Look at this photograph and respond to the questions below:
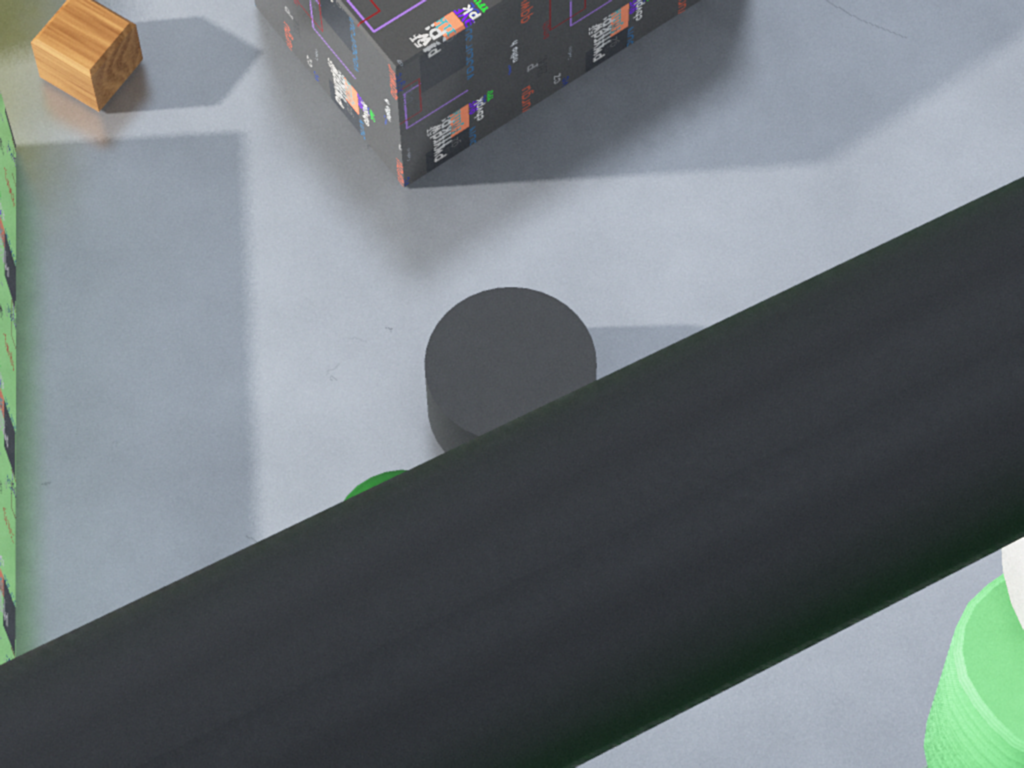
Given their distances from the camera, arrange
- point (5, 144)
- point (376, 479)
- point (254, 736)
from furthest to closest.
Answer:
1. point (5, 144)
2. point (376, 479)
3. point (254, 736)

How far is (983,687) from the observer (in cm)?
58.2

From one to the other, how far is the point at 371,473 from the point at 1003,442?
0.504m

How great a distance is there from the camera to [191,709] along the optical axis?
0.392 metres

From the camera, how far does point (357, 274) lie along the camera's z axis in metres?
0.943

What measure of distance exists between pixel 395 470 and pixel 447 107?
0.370ft

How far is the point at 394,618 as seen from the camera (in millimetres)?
399

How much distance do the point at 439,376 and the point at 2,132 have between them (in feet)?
0.480

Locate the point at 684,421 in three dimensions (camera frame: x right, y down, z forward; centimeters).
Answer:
(2.2, 0.5, 41.5)

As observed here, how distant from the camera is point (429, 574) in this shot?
15.85 inches

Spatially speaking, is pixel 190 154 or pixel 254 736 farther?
pixel 190 154

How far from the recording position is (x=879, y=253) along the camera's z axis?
43.8 cm

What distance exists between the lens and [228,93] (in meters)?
0.970

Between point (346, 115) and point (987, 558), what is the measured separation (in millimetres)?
227

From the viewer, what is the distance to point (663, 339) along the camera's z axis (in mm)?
933

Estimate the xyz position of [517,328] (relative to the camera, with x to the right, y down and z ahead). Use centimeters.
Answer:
(0.2, -1.5, 90.6)

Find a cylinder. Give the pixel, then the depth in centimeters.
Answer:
(502,361), 90.1 centimeters

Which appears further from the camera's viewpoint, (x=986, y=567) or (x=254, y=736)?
(x=986, y=567)
